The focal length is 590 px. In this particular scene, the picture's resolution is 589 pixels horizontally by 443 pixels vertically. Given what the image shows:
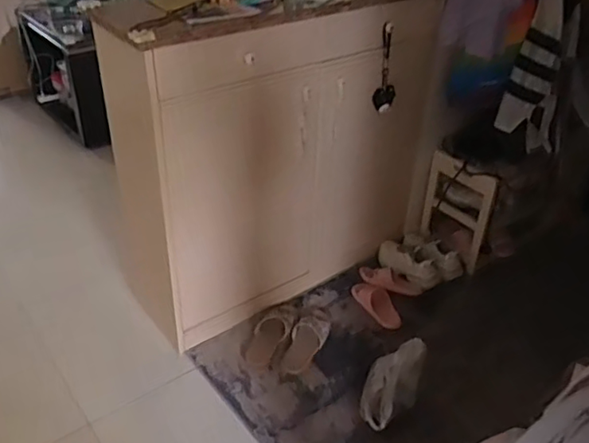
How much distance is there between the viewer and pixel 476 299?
184.3cm

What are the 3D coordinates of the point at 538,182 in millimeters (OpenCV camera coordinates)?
(775, -123, 1878)

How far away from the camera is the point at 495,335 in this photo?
1.807 m

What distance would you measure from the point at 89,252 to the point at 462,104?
1487mm

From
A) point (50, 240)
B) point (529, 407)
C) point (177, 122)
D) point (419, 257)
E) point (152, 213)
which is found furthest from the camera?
point (50, 240)

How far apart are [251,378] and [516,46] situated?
1.163 m

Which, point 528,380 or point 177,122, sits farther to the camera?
point 528,380

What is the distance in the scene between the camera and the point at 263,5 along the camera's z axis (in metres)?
1.402

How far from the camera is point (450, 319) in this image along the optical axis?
1873 mm

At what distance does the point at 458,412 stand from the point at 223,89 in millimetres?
1208

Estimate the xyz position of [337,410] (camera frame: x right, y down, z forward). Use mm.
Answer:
(117, 520, 1625)

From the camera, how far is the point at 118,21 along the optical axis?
1.313 m

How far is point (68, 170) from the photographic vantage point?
8.747 ft

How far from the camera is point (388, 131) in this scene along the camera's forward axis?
1764mm

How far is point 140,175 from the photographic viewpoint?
4.984 feet

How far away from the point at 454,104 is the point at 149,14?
2.944 ft

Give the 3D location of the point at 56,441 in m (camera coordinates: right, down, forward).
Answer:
(-0.608, 0.563, 1.512)

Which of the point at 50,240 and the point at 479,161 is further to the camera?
the point at 50,240

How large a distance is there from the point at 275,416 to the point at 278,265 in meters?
0.451

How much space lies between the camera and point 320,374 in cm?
167.4

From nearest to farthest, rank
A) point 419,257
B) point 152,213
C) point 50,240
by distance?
point 152,213, point 419,257, point 50,240

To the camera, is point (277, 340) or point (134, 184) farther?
point (277, 340)

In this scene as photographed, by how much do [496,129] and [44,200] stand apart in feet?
6.029
